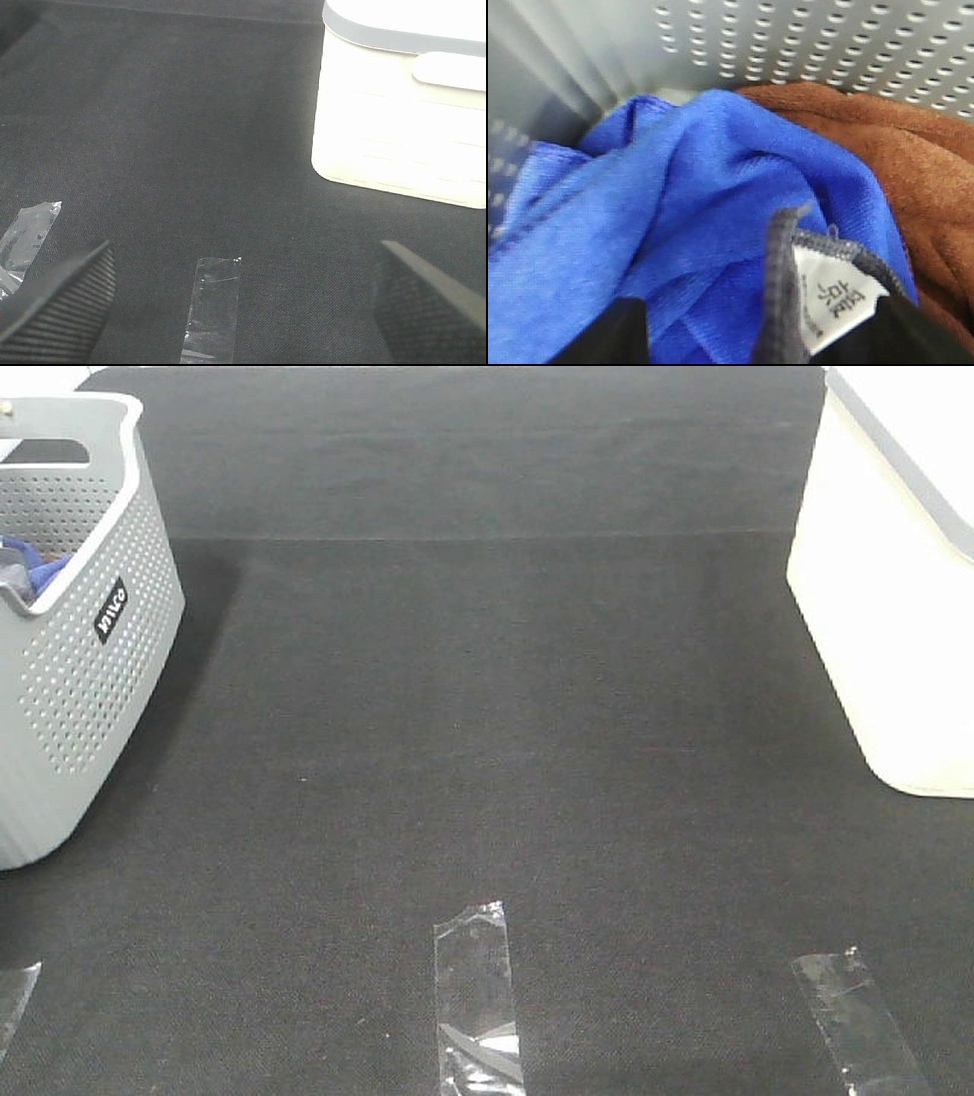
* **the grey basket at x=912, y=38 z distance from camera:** 17.0 cm
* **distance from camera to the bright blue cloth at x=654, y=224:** 17.3 cm
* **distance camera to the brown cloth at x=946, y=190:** 21.5 cm
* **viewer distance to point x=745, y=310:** 17.1 cm
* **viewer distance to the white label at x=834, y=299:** 14.9 cm
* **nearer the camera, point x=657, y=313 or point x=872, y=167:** Point x=657, y=313
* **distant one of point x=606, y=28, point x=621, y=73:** Point x=621, y=73
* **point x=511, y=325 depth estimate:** 15.4 cm
